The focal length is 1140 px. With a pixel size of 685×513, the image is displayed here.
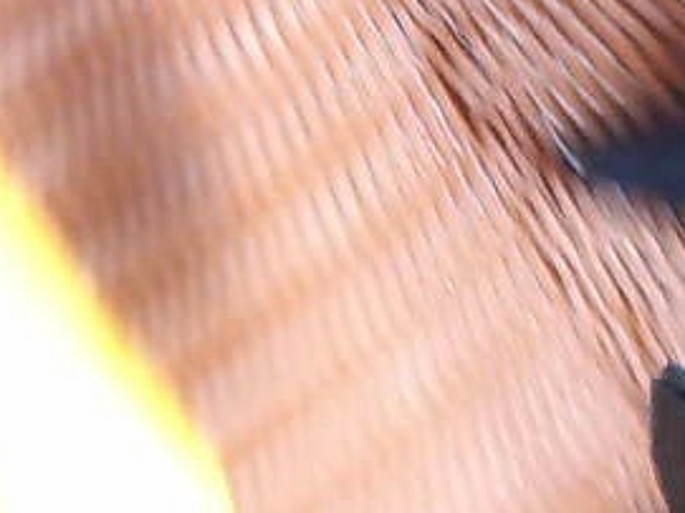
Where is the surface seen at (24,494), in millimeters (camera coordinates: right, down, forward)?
(-69, 51, 248)

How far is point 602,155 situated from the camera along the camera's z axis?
25.3cm

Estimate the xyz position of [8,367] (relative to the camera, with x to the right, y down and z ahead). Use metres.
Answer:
(-0.073, 0.024, 0.250)

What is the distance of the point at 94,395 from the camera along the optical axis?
258mm

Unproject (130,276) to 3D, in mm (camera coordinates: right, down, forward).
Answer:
(-49, 5, 262)

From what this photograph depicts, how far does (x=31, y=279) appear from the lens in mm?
258

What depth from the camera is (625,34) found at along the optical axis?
10.16 inches

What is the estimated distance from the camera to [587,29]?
260 mm

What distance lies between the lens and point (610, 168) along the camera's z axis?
0.253 meters

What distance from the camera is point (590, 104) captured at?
0.871ft

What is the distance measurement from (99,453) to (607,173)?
0.418 feet

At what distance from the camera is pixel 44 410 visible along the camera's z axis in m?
0.251

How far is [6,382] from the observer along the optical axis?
0.818 ft
